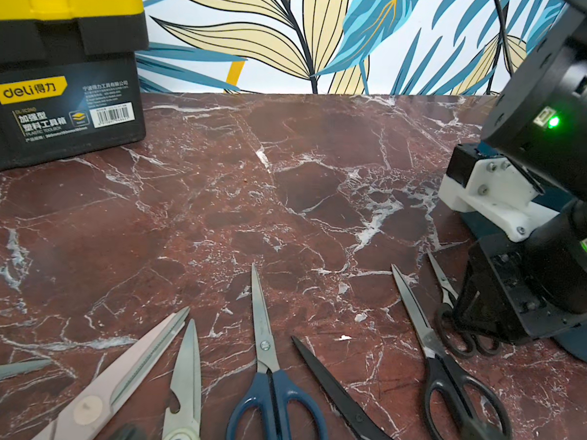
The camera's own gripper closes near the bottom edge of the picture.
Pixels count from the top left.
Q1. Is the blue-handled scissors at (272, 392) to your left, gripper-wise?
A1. yep

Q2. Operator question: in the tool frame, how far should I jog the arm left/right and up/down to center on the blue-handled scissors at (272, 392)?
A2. left by 0.9 in; down by 4.1 in

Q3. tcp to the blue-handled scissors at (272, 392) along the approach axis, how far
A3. 4.1 in

